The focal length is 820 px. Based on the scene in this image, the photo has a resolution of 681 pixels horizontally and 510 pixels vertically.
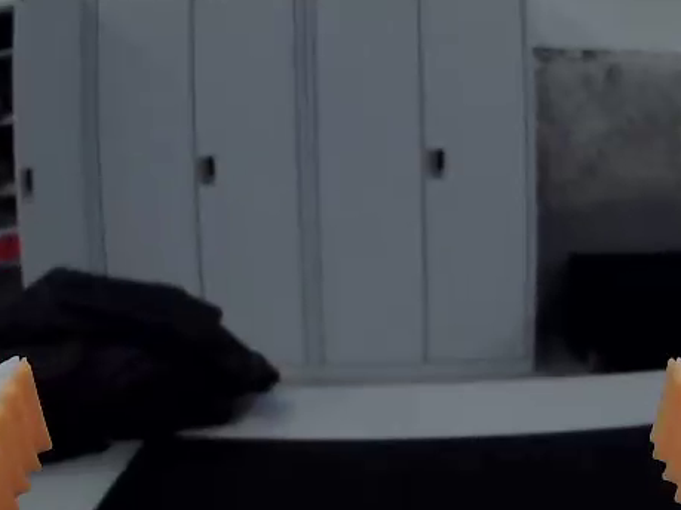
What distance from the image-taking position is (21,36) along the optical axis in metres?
3.10

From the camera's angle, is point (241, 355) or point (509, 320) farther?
point (509, 320)

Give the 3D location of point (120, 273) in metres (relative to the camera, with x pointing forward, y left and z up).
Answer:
(3.708, 1.027, -0.087)

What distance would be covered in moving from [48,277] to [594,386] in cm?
77.6

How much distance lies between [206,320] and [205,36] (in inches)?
106.37

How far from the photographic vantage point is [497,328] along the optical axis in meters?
3.67

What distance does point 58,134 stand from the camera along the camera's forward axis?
339.9cm

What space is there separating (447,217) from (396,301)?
1.450 feet

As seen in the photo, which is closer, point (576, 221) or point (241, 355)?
point (241, 355)

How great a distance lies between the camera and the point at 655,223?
13.091 ft

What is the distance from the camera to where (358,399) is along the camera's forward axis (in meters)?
1.09

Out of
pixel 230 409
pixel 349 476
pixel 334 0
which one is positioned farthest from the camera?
pixel 334 0

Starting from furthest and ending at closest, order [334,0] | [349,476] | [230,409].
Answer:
[334,0] > [230,409] > [349,476]

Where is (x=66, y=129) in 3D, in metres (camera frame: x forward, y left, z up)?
(3.446, 1.233, 0.559)

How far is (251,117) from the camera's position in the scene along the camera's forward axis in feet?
11.64

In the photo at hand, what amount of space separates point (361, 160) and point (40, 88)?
4.784ft

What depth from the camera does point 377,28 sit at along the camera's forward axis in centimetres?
345.3

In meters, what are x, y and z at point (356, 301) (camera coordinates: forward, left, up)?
(3.684, -0.073, -0.210)

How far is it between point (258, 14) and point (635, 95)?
6.312ft

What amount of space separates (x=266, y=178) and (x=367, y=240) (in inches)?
20.66

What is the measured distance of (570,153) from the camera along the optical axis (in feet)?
12.97

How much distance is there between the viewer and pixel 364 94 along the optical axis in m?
3.51

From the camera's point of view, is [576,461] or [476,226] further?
[476,226]
